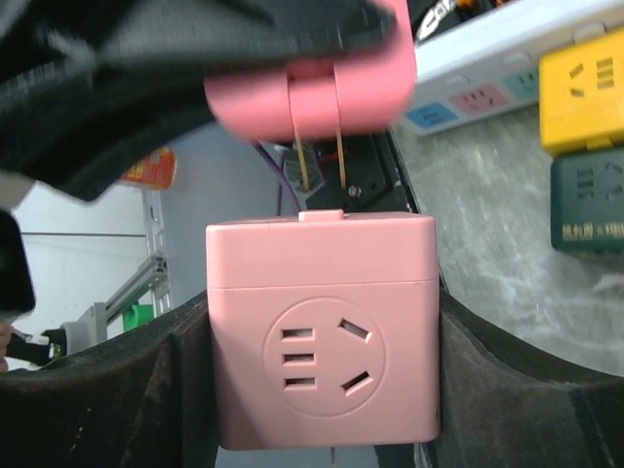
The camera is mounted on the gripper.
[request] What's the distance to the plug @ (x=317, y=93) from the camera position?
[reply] About 127 mm.
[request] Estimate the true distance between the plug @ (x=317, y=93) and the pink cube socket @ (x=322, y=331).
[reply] Just about 71 mm.
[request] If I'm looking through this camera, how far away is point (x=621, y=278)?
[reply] Somewhere near 254 mm.
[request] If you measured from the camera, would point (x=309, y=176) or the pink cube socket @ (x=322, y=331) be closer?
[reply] The pink cube socket @ (x=322, y=331) is in front.
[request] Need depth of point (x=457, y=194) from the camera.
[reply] Approximately 349 mm.
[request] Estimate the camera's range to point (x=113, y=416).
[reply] Its depth is about 69 mm.
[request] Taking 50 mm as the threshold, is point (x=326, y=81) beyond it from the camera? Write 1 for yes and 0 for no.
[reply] 1
